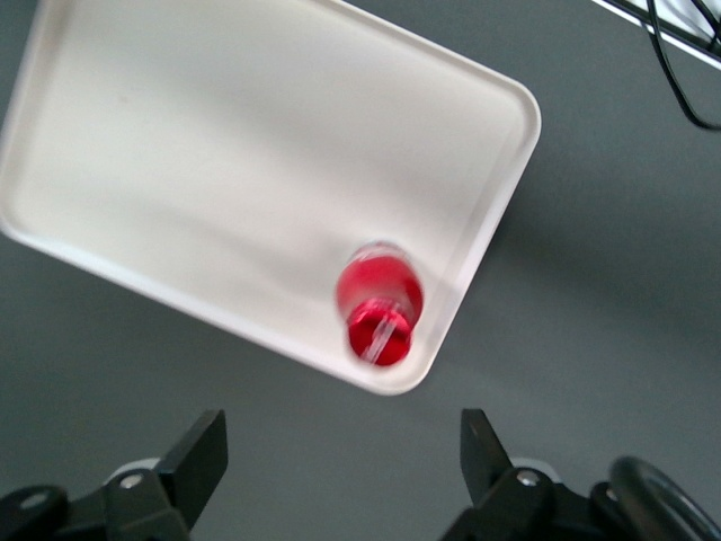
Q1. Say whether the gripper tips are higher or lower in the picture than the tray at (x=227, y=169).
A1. lower

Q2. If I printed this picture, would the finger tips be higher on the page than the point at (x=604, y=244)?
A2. no

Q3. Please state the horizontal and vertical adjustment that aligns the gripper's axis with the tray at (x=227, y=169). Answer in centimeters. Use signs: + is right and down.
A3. -10.0, -10.8

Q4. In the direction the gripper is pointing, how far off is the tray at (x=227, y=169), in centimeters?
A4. 20.0

